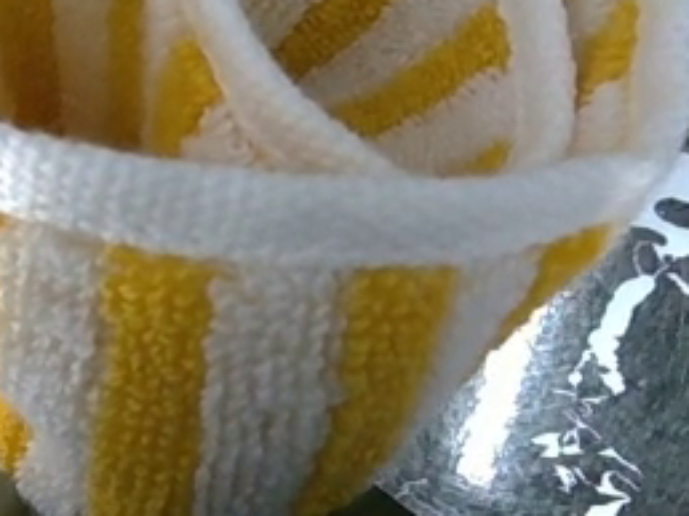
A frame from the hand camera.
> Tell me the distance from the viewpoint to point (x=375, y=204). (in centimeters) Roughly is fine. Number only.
7
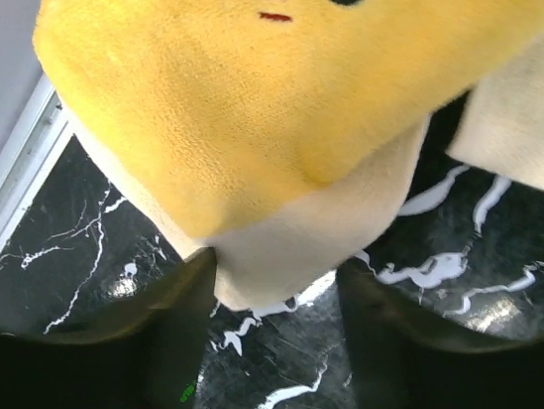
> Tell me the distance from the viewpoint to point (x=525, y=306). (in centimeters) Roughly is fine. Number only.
14
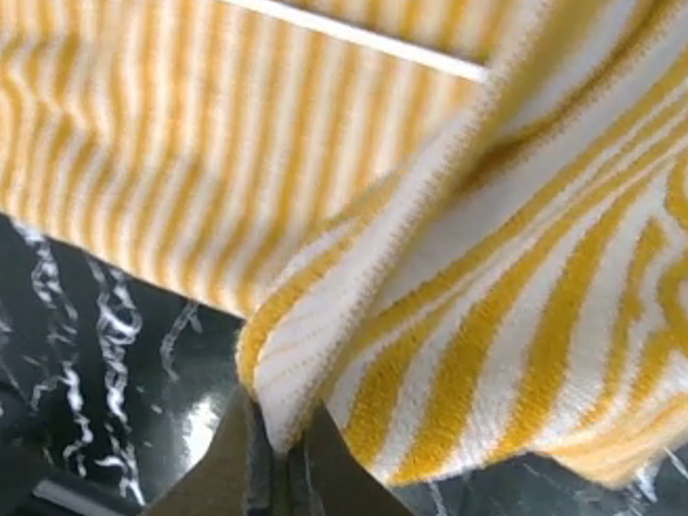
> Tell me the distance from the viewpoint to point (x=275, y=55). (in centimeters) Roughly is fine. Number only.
35
